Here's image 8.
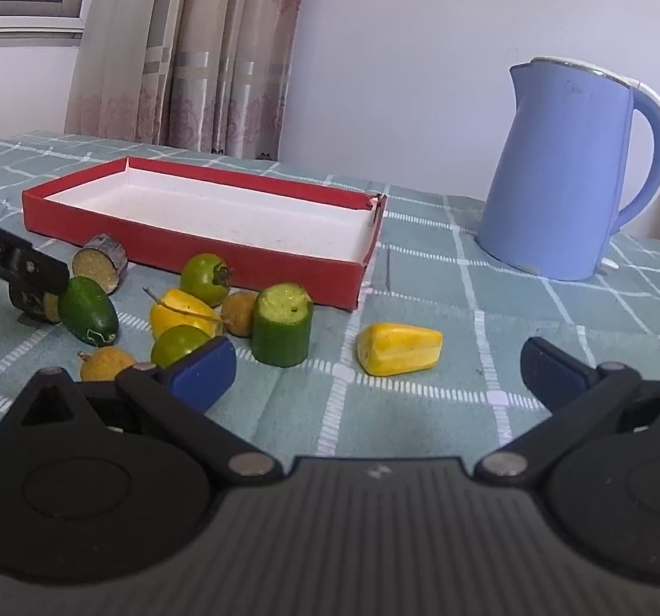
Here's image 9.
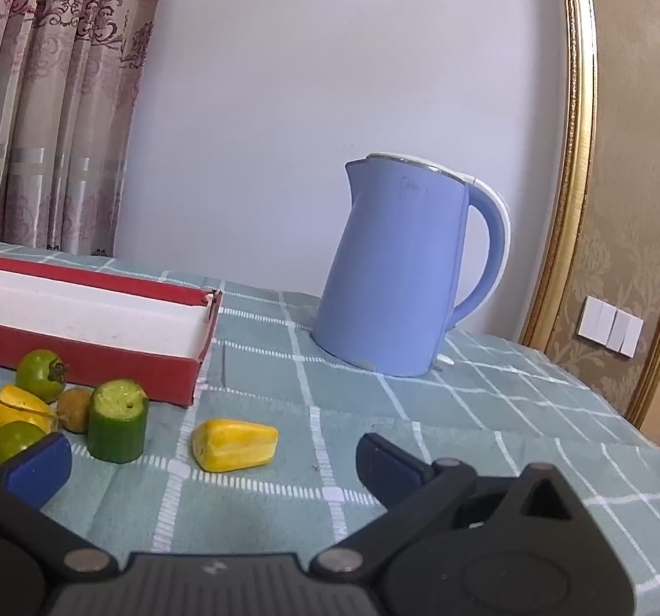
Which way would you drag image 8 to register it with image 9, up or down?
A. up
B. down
B. down
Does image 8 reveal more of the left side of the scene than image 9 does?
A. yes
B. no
A. yes
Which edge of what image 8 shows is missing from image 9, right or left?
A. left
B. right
A. left
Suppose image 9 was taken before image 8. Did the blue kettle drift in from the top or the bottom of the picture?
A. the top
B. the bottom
B. the bottom
